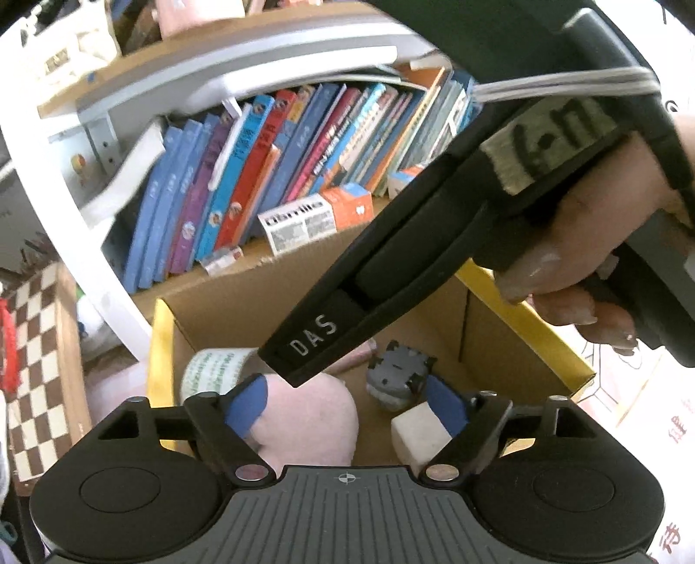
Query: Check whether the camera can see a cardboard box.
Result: yes
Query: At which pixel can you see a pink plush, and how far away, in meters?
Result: (308,421), 0.198m
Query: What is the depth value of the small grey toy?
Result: about 0.233m
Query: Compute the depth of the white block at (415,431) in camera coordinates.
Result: about 0.195m
